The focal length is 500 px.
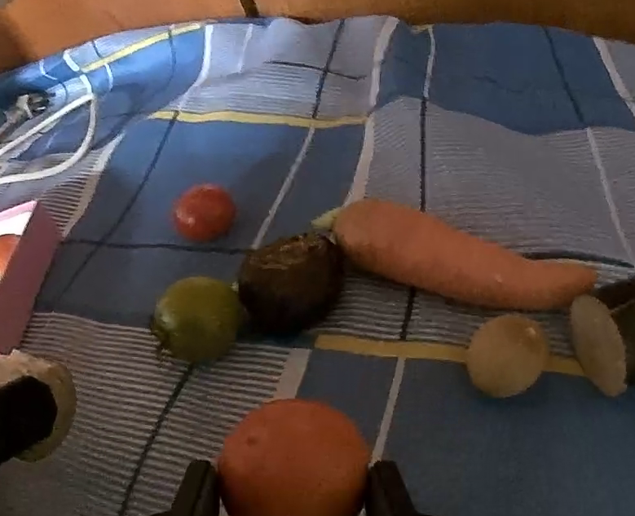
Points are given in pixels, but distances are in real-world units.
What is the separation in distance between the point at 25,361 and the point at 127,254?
0.410 ft

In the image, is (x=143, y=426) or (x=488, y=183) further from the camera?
(x=488, y=183)

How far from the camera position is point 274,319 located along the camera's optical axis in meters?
0.187

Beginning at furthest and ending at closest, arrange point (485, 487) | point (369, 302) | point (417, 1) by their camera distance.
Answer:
point (417, 1) → point (369, 302) → point (485, 487)

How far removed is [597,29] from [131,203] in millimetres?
388

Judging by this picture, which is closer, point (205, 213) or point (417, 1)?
point (205, 213)

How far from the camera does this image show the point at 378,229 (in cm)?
19.1

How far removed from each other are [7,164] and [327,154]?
1.043 ft

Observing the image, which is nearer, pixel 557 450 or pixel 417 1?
pixel 557 450

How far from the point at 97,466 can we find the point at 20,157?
356 millimetres

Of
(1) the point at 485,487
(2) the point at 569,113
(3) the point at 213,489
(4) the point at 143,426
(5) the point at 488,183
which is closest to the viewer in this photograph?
(3) the point at 213,489

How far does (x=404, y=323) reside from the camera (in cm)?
18.4

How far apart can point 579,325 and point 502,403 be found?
0.121 feet

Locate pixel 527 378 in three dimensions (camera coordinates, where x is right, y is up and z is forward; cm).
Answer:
(6.6, -3.5, 14.2)

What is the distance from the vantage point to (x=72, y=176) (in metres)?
0.311

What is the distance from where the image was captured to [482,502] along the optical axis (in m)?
0.127

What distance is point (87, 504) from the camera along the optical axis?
14.7 centimetres

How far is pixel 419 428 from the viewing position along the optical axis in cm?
14.9

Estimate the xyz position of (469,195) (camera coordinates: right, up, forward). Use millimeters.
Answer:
(67, 29, 216)

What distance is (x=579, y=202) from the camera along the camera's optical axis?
0.679 ft

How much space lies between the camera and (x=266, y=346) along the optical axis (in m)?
0.189

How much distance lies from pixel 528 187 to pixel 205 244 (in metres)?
0.157

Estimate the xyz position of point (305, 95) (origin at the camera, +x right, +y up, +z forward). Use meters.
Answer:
(-0.007, 0.105, 0.310)
